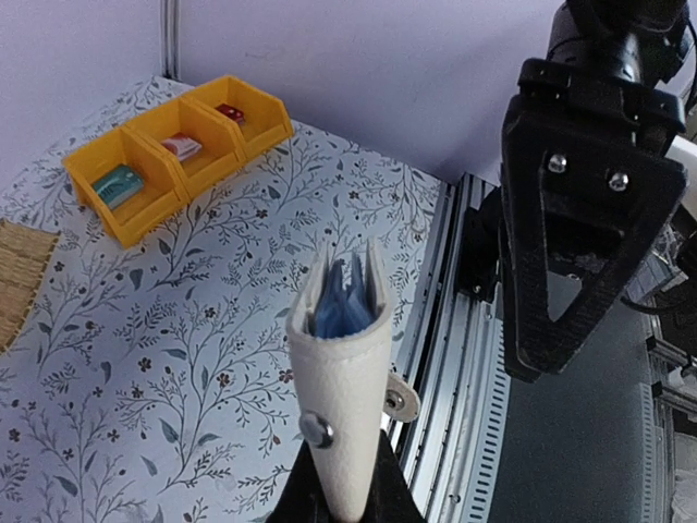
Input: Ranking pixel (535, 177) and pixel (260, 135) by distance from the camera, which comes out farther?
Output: pixel (260, 135)
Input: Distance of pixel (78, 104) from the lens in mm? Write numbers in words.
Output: five hundred fifty-three millimetres
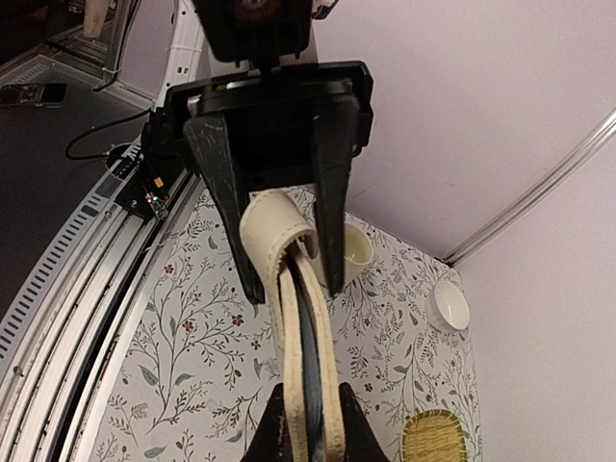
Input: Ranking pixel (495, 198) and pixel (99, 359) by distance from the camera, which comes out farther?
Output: pixel (495, 198)
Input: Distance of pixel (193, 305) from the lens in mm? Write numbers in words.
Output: four hundred forty-nine millimetres
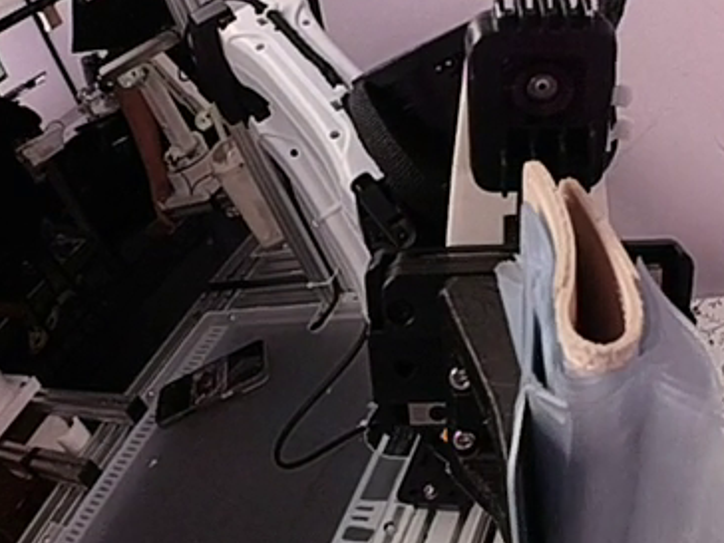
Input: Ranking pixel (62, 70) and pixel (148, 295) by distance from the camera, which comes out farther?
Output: pixel (62, 70)
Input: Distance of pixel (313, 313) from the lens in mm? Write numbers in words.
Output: eight hundred eighty-eight millimetres
